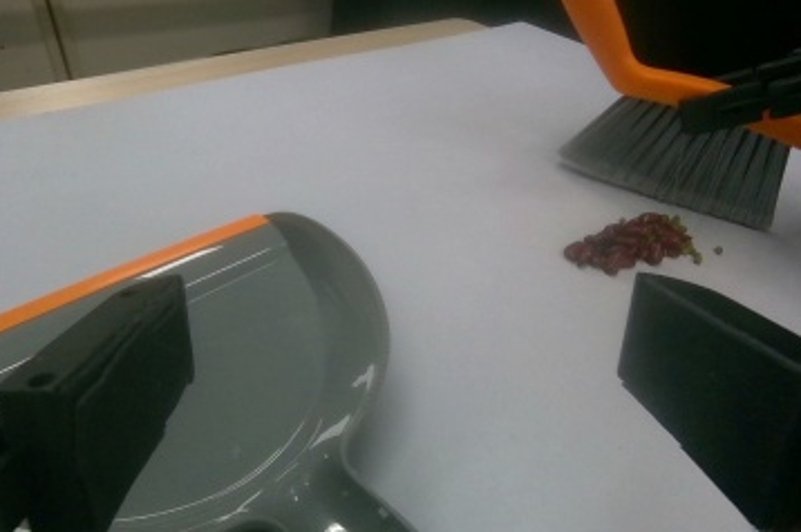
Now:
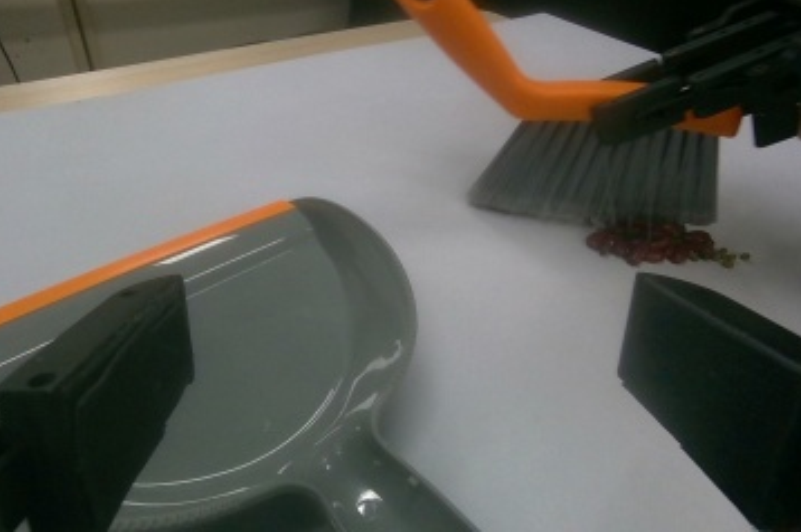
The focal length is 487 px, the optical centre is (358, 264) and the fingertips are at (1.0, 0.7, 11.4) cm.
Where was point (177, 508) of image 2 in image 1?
out of view
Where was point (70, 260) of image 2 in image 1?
[42, 277]
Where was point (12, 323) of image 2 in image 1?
out of view
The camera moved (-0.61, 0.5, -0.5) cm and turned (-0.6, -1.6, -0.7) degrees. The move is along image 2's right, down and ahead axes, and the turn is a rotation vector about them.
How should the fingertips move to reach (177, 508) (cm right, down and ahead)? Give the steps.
Same point in image 1: out of view, so can't triangulate
Depth ≈ 15.5 cm
Right of the camera = (x - centre x) * depth / focal length = (177 - 358) * 15.5 / 487 = -5.8 cm
Down from the camera = (y - centre y) * depth / focal length = (508 - 264) * 15.5 / 487 = 7.8 cm
Offset = (right, down, depth) - fingertips = (-5.8, 7.8, 15.5) - (1.0, 0.7, 11.4) = (-6.8, 7.1, 4.1) cm
Between the fingers? no
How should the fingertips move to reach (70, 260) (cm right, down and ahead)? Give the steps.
Same point in image 1: (42, 277)
Lens distortion: small
With the camera's turn undone = (42, 277) rotated by (0.6, 1.6, 0.7) degrees = (61, 268)
Parallax in x = 61 - 70 = -9 px, too small to triangulate
Depth ≈ 23.4 cm
Right of the camera ≈ -14.0 cm
Down from the camera ≈ -0.2 cm
Offset = (right, down, depth) - fingertips = (-14.0, -0.2, 23.4) - (1.0, 0.7, 11.4) = (-15.0, -0.9, 12.0) cm
Between the fingers? no
